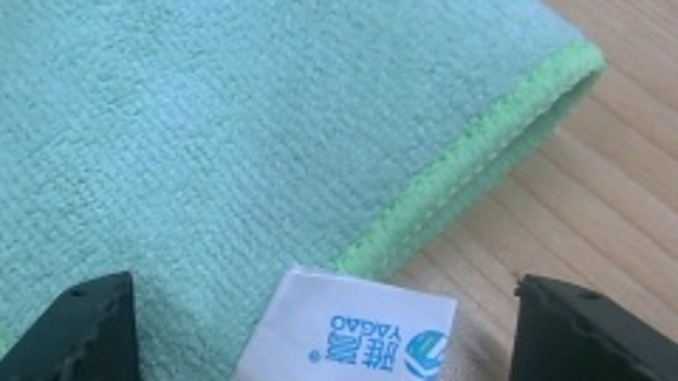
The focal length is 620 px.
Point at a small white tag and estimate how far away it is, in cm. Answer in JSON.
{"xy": [351, 334], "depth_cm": 8.5}
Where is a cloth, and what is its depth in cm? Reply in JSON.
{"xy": [204, 114], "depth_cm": 10.3}
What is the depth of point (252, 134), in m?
0.101
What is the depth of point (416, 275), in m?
0.118
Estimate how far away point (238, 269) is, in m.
0.094
